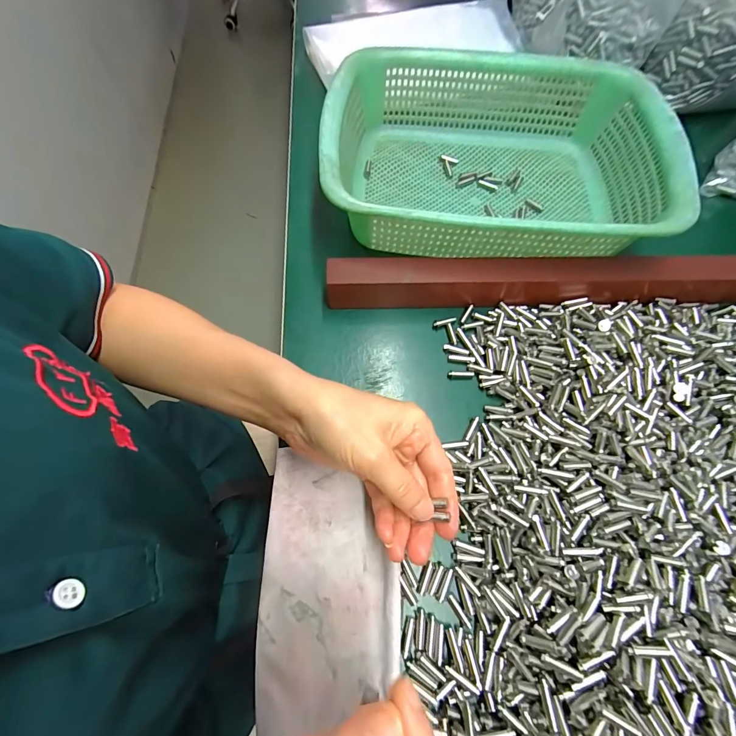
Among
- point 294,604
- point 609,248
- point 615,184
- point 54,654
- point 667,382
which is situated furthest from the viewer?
point 615,184

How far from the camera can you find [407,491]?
208 millimetres

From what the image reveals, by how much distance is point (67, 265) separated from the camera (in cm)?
23.3

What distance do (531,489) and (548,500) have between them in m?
0.012

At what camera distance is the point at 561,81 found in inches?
14.22

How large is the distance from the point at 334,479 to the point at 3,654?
0.176 m

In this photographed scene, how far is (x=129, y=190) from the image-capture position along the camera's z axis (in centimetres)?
146.9

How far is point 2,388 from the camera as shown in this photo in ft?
0.471

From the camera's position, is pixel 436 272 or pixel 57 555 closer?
pixel 57 555

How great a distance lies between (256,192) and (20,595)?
5.924 ft

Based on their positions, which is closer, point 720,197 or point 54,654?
point 54,654

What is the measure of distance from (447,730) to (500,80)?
0.530m

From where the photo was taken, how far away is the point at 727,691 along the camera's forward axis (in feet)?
0.616

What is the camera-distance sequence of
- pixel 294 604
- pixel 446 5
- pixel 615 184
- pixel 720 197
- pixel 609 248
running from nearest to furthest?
pixel 294 604
pixel 609 248
pixel 615 184
pixel 720 197
pixel 446 5

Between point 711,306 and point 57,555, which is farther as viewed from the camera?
point 711,306

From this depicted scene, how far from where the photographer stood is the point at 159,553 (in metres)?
0.194

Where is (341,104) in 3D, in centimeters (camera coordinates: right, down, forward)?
(-2.4, -23.7, 32.8)

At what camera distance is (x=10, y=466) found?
13.3cm

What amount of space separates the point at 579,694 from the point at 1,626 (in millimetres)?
262

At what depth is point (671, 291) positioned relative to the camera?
32.1 cm

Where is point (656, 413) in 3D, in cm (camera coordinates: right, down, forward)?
(20.4, 3.2, 25.8)

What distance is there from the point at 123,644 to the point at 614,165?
522mm

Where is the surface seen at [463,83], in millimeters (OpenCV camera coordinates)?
(98, -292, 374)
